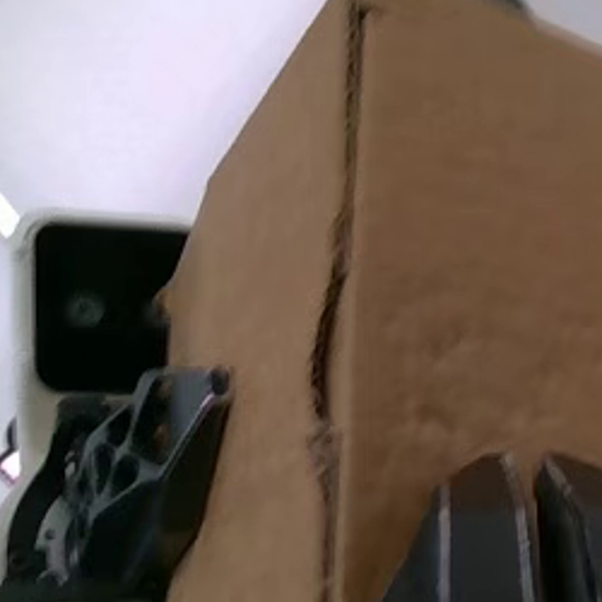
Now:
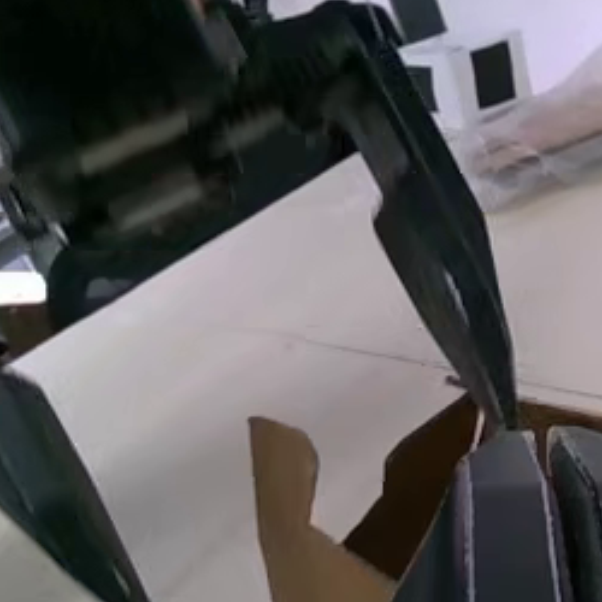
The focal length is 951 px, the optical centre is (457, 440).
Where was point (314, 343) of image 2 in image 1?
hidden
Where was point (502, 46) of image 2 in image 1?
out of view
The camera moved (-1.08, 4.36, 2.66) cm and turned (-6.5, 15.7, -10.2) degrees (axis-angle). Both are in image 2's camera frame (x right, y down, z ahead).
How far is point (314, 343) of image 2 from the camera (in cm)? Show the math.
In image 1: hidden, so can't triangulate
Depth ~ 52.6 cm
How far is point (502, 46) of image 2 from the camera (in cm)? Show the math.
In image 1: out of view, so can't triangulate
Depth ~ 76.0 cm
